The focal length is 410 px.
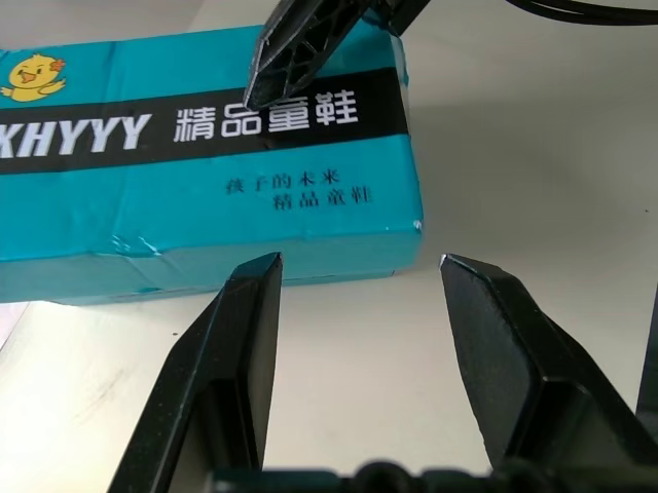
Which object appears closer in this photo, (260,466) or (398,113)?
(260,466)

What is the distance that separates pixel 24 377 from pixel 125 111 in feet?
0.522

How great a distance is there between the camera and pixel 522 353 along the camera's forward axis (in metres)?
0.063

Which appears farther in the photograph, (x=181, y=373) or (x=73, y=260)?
(x=73, y=260)

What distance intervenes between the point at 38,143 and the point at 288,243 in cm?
12.5

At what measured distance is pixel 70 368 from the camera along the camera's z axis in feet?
0.722

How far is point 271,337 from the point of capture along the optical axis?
0.269 ft

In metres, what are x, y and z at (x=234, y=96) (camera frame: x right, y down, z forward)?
(-0.044, -0.070, 0.183)

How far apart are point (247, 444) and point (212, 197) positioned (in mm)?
115

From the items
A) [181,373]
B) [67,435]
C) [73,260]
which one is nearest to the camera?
[181,373]

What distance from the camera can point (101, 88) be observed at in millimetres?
188

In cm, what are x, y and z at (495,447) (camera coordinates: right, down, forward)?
(2.9, 3.5, 7.1)

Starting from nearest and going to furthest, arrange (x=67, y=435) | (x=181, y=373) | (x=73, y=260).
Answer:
(x=181, y=373), (x=73, y=260), (x=67, y=435)

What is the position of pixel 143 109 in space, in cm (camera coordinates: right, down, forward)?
(-8.6, -6.4, 18.2)

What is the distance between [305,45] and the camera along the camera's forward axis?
16.1 cm

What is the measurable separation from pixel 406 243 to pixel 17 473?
228mm

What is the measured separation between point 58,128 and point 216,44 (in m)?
0.083

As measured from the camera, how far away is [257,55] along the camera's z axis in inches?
6.43

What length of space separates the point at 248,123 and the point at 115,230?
0.232 ft

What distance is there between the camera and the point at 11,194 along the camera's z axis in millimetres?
167

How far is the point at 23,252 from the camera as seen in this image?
156mm

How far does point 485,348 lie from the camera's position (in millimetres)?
75
